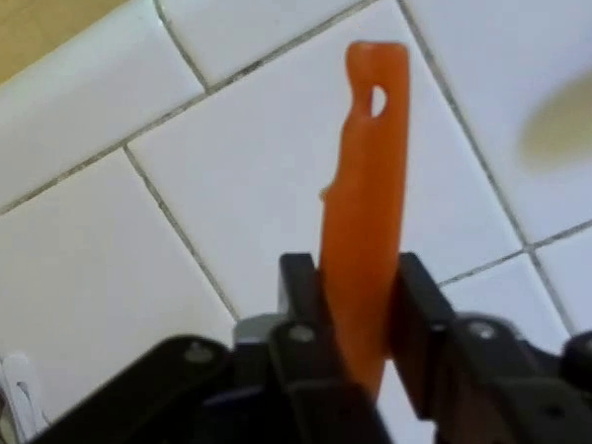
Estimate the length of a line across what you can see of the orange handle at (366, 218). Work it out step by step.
Actual span ~ 1.7 cm
Opposite edges: (323, 214), (401, 222)
Apparent span = sqrt((401 - 323)**2 + (222 - 214)**2) = 78 px
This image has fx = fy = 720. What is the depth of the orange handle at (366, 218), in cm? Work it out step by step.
Distance = focal length * actual span / apparent span = 720 * 1.7 / 78 = 15.7 cm
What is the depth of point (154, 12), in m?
0.254
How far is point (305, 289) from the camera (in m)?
0.147
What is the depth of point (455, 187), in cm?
25.4
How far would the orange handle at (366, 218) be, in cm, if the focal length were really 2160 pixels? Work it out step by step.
Distance = focal length * actual span / apparent span = 2160 * 1.7 / 78 = 47.1 cm
